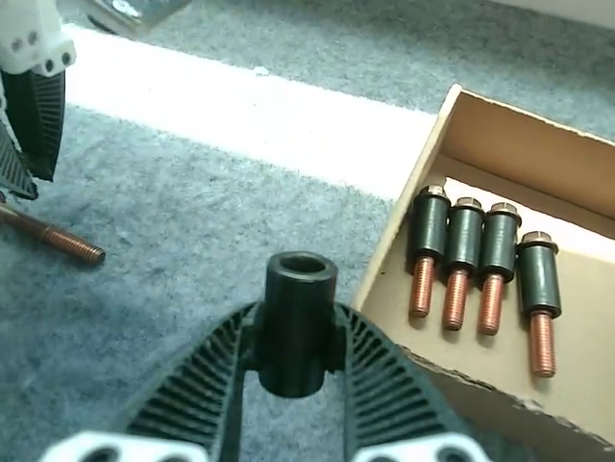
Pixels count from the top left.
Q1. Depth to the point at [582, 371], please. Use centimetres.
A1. Looks like 21.0 centimetres.

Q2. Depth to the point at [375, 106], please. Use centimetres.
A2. Looks like 30.4 centimetres.

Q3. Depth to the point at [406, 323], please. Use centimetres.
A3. Looks like 21.5 centimetres.

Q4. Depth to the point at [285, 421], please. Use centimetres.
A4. Looks like 18.6 centimetres.

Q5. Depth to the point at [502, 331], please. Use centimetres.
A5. Looks like 21.7 centimetres.

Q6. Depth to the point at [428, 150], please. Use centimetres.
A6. Looks like 21.0 centimetres.

